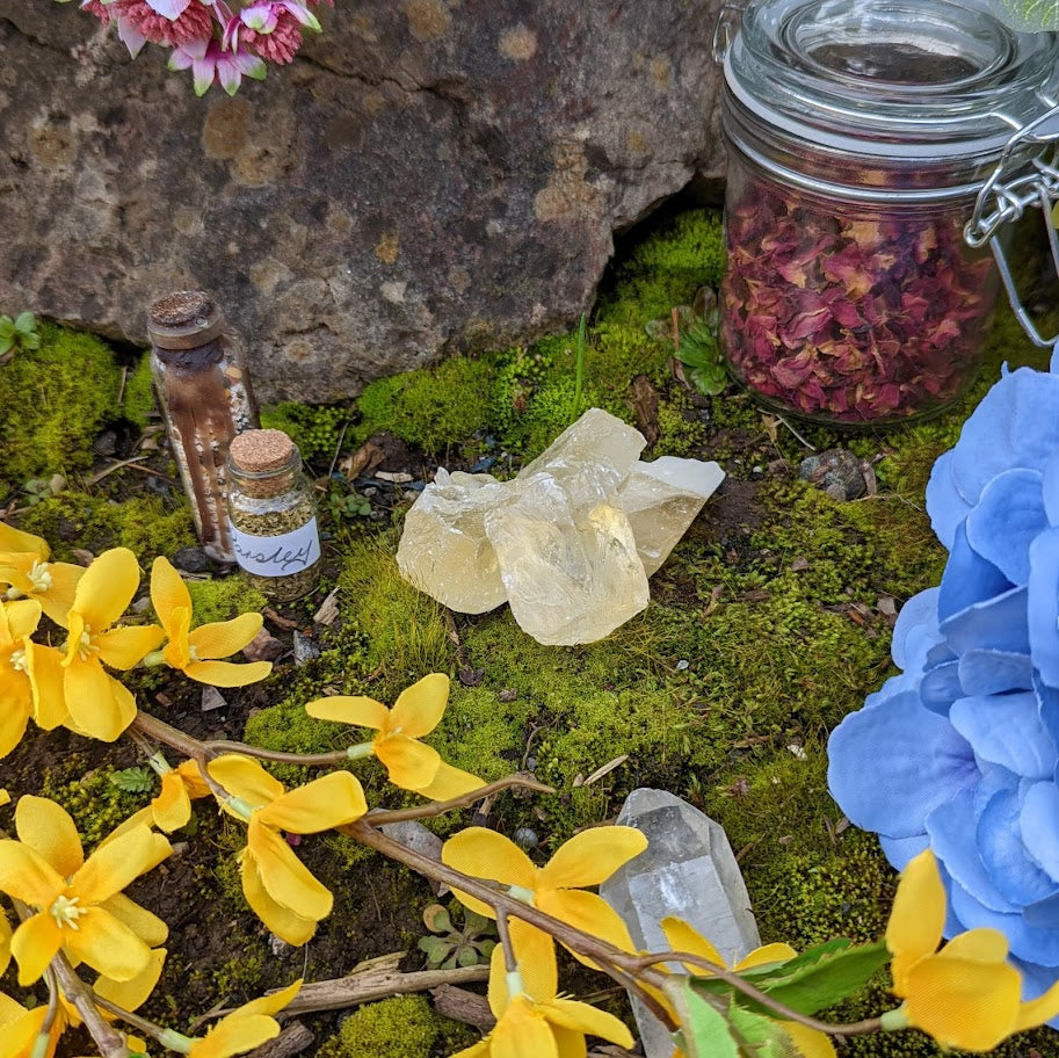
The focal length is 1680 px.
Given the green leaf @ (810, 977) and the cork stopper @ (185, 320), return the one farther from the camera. the cork stopper
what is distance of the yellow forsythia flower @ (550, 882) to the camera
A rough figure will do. approximately 16 in
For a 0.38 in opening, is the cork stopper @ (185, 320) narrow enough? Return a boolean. false
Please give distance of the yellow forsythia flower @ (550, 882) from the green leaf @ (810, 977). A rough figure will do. approximately 3 in
